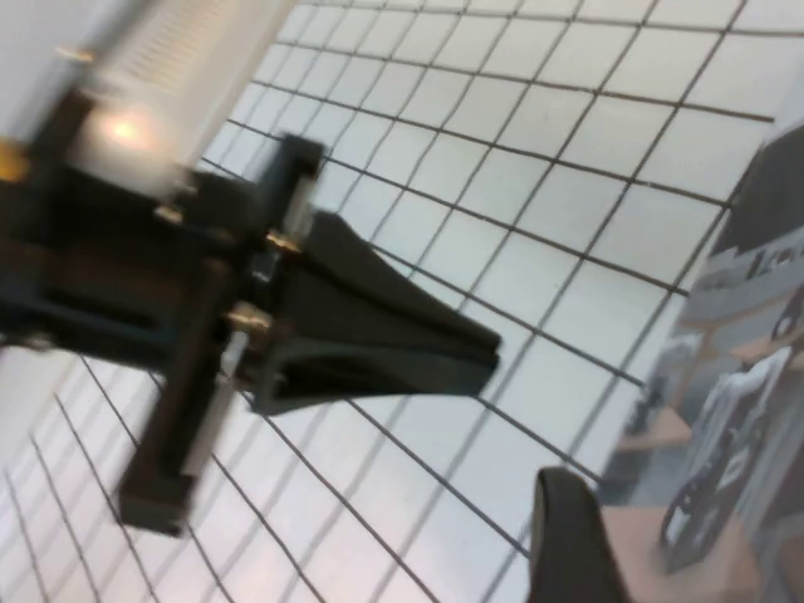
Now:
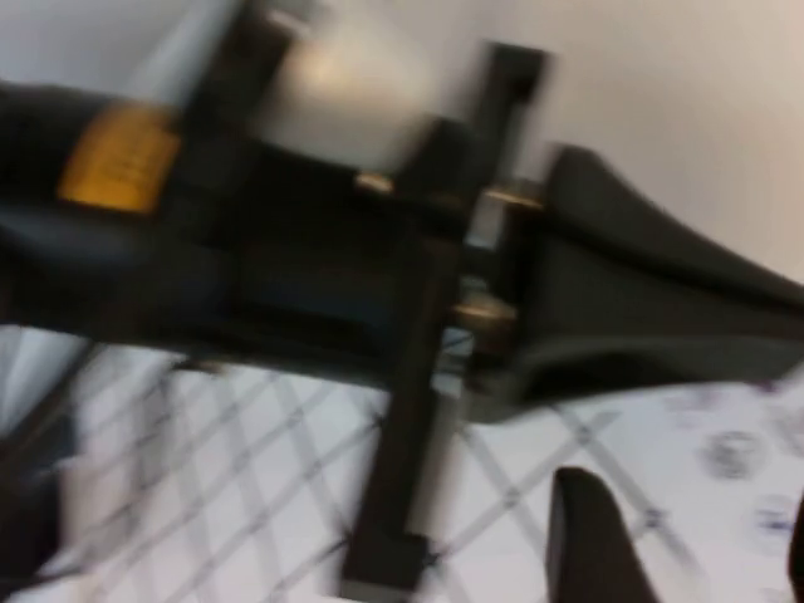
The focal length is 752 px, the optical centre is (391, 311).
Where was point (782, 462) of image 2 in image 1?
[597, 458]
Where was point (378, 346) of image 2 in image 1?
moved
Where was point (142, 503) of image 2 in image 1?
out of view
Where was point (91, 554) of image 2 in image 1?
out of view
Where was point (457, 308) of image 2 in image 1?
moved
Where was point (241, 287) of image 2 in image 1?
moved
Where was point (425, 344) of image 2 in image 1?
moved
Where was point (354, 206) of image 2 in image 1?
moved
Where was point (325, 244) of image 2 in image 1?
moved
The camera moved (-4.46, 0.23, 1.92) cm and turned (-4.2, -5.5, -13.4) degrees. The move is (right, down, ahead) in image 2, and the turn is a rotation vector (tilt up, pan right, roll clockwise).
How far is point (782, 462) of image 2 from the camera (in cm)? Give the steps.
In image 1: (597, 458)
Lens distortion: small
With the camera's turn undone = (597, 458) rotated by (4.2, 5.5, 13.4) degrees = (638, 458)
Disparity in x = 638 − 782 = -144 px
Pixels from centre = 638 − 391 = 247 px
Depth = (focal length × move right − pixels from centre × move ahead) ÷ disparity = (752 × (-4.46) − 247 × 1.92) ÷ (-144) = (-3353.92 − 474.24) ÷ (-144) = -3828.16 ÷ (-144) = 26.6 cm
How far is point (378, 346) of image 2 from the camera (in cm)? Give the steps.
In image 1: it moved, so can't triangulate
Depth ≈ 16.4 cm
